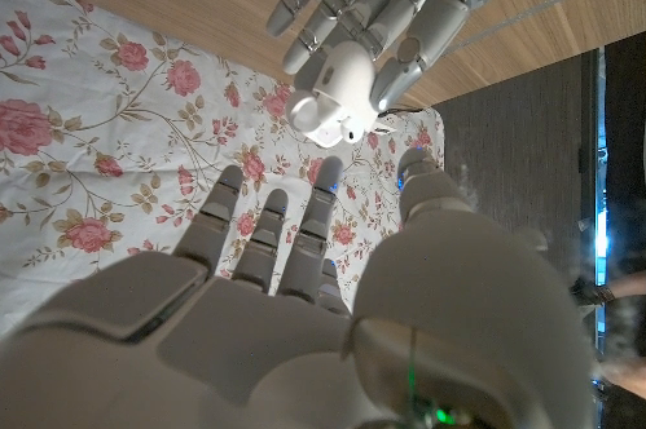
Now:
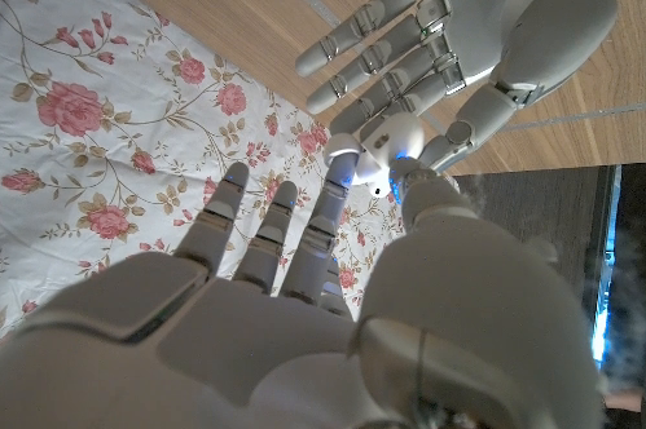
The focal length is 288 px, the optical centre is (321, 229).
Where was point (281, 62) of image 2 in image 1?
[224, 23]
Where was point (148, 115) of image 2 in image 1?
[99, 116]
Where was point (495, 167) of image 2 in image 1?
[472, 84]
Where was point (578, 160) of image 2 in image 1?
[555, 54]
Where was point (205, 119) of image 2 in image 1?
[160, 106]
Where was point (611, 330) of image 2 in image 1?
[613, 227]
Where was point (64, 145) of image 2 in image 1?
[19, 167]
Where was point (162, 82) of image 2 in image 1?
[104, 76]
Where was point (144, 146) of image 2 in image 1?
[104, 149]
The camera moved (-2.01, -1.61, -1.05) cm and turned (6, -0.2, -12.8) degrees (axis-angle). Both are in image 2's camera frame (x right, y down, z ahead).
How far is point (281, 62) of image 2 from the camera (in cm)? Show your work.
Same point in image 1: (224, 23)
Lens distortion: small, but non-square pixels can throw off triangulation
Depth by eye ≈ 57.1 cm
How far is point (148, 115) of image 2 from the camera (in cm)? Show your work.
Same point in image 1: (99, 116)
Lens distortion: small, but non-square pixels can throw off triangulation
Depth by eye ≈ 54.1 cm
